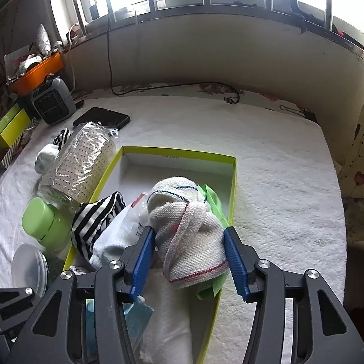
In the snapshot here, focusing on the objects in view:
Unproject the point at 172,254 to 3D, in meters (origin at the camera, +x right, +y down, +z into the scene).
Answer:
(-0.006, 0.044, 0.099)

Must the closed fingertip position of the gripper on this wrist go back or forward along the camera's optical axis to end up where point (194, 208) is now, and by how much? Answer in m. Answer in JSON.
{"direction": "back", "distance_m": 0.022}

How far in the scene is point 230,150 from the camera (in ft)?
0.791

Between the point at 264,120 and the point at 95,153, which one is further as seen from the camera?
the point at 264,120

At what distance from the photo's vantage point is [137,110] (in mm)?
341

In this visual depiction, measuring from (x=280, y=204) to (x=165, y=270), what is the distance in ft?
0.512

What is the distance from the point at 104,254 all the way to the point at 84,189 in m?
0.102

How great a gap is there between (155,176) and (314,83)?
16.13 inches

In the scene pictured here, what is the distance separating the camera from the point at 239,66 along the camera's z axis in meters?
0.324

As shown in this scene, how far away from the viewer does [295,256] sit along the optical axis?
14.4 cm

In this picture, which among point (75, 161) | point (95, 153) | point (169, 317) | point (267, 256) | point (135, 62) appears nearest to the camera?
point (169, 317)

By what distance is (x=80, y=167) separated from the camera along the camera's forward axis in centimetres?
18.4

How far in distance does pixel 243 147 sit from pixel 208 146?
53 mm

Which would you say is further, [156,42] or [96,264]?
[156,42]

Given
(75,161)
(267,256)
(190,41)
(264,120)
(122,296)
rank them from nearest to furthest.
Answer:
(122,296)
(267,256)
(75,161)
(264,120)
(190,41)

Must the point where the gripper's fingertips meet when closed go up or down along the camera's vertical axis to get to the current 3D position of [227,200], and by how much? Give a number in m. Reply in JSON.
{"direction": "up", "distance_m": 0.020}

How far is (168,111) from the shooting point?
1.051ft

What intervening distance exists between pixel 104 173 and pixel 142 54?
0.390m

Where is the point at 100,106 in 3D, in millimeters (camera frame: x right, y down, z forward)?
(-214, -200, 388)

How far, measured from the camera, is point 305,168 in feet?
0.681

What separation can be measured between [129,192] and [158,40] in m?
0.399

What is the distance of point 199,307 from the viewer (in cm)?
12.0

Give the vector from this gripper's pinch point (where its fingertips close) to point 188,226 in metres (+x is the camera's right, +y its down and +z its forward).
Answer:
(-0.002, -0.014, -0.027)

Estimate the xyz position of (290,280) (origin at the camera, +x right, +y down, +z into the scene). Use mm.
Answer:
(54, 49, 63)

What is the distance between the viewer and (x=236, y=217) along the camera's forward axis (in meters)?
0.182

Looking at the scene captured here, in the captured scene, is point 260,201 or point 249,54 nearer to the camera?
point 260,201

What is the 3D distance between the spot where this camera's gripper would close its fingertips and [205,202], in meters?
0.031
